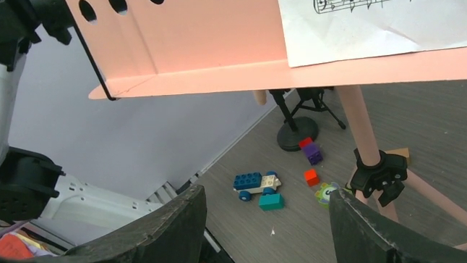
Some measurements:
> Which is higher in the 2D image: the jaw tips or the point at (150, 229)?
The jaw tips.
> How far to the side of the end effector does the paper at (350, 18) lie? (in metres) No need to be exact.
Right by 0.04 m.
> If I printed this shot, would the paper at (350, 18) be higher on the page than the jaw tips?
Yes.
